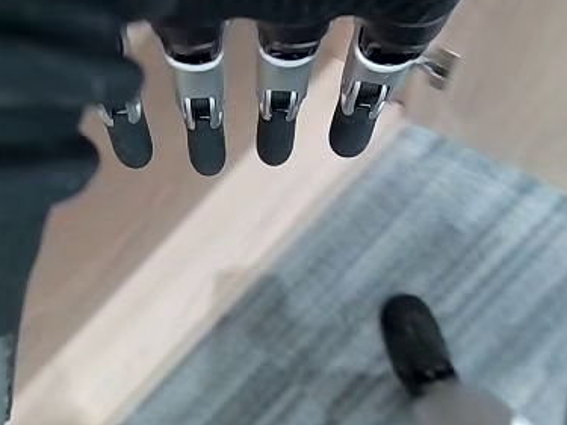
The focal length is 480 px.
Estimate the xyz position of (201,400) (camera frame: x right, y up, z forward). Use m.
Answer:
(-0.106, -0.250, 0.608)

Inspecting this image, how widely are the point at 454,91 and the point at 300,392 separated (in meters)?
0.386

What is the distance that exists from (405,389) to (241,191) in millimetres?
314

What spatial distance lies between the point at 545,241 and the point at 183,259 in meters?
0.432

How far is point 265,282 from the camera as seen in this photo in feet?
2.121

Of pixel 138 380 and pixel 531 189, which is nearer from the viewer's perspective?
pixel 138 380

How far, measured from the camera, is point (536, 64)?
48.1cm

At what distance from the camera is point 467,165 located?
671mm

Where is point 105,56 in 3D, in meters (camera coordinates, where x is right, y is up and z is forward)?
(-0.021, 0.018, 0.055)

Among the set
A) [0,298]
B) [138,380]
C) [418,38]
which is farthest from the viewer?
[138,380]

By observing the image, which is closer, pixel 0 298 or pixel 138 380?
pixel 0 298

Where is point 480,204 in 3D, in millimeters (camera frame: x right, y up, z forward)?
(237, 6, 657)

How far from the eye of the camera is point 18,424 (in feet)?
1.785

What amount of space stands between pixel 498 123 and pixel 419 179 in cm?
11.9

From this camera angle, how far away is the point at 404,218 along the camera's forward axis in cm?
65.8

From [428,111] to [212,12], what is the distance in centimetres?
56.2

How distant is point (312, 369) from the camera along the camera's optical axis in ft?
2.012

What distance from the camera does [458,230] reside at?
65.0 centimetres

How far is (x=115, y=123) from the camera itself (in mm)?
154

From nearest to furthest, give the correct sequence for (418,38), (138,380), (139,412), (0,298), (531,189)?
1. (0,298)
2. (418,38)
3. (138,380)
4. (139,412)
5. (531,189)

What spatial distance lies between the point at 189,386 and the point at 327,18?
0.595m

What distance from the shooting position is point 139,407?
608 mm

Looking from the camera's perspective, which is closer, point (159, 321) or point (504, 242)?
point (159, 321)
